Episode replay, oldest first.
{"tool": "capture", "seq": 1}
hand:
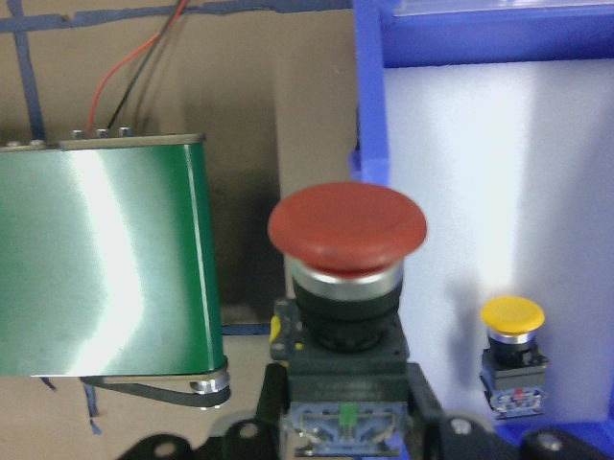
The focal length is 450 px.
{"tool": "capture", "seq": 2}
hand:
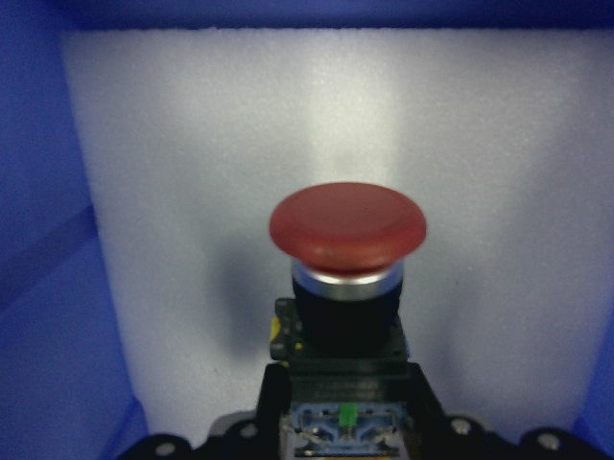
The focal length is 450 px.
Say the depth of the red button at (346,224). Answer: about 127 millimeters
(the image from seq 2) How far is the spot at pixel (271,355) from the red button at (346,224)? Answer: about 48 millimeters
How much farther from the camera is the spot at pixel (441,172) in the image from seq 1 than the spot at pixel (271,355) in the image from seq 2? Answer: 148 millimeters
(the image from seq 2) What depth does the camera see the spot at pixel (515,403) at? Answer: about 176 millimeters
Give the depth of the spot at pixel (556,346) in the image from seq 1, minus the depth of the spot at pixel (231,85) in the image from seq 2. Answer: 183 millimeters
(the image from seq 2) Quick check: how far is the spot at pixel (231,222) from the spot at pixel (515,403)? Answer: about 132 millimeters
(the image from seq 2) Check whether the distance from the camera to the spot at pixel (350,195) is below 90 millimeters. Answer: no
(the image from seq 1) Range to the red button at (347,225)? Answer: about 127 millimeters
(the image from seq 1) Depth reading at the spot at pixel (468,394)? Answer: about 329 millimeters
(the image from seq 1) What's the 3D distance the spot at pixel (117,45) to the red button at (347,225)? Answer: about 265 millimeters
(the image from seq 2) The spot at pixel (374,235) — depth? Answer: about 122 millimeters
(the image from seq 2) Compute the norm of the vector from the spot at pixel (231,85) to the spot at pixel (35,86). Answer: about 54 millimeters
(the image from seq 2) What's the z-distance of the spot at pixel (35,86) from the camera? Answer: about 123 millimeters
